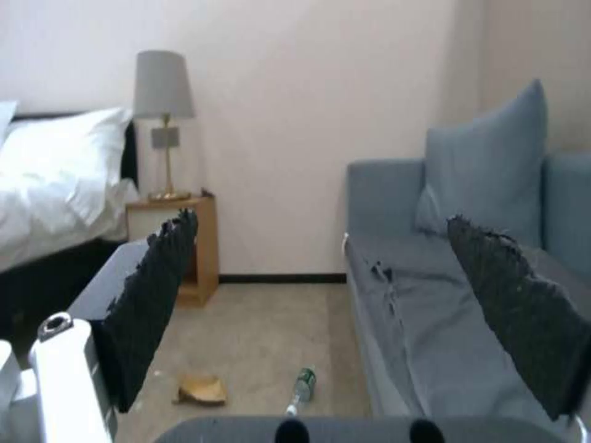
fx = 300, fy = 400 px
How far is point [327, 371] from me, looking through this camera? Give it in cm. Answer: 114
Which is the closer of the two, point [451, 279] or point [132, 126]? Answer: point [451, 279]
Camera-to-point [199, 248] range? Give it in cm. Answer: 164
depth from camera for point [542, 139]
Give it in cm. Answer: 103
Depth of point [124, 153] from the viewer? Give it in cm. Answer: 182
what depth is point [336, 298] at
Give it in cm. Answer: 172
